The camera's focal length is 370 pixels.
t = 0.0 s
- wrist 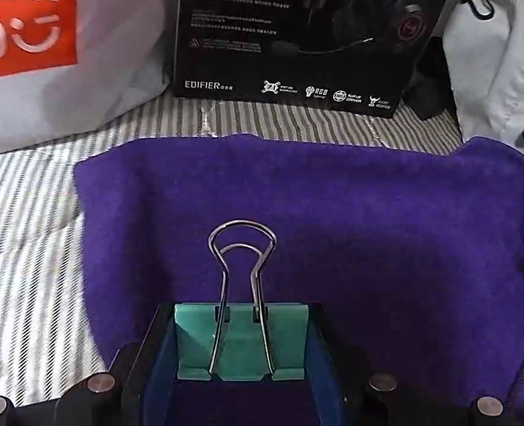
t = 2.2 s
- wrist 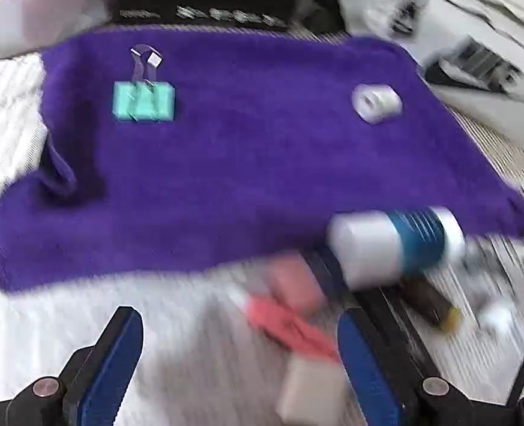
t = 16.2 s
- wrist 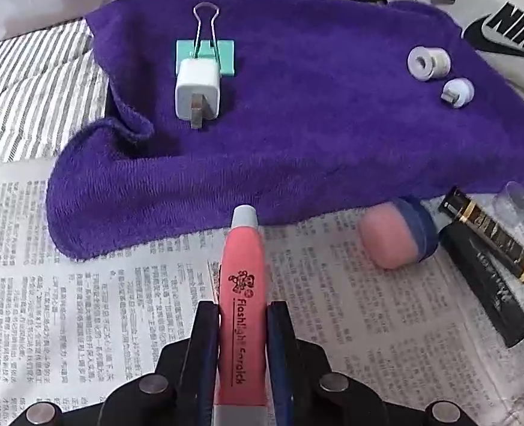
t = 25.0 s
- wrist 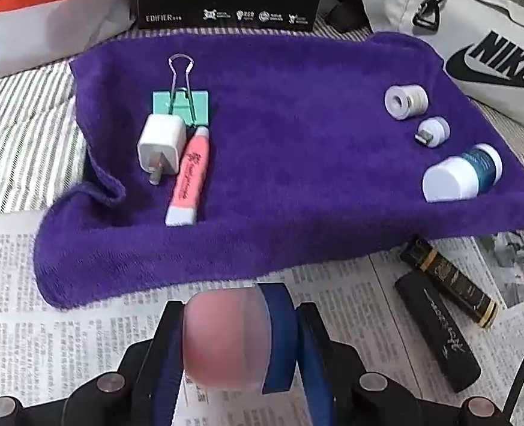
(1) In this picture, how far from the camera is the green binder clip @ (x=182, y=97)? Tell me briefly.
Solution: Roughly 26.0 cm.
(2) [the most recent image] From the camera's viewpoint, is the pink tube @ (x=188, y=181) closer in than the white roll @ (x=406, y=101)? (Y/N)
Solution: Y
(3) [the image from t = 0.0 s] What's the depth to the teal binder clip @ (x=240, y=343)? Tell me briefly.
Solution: It's roughly 10.8 cm from the lens.
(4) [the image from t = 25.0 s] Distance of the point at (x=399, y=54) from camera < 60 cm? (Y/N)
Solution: Y
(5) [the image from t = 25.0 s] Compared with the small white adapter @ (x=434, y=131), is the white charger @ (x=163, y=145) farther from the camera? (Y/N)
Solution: N
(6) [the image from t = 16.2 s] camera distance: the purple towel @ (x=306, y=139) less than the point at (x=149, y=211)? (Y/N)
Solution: N
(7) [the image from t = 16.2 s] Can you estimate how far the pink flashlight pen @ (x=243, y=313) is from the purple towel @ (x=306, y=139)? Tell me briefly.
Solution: It comes to 13.6 cm.
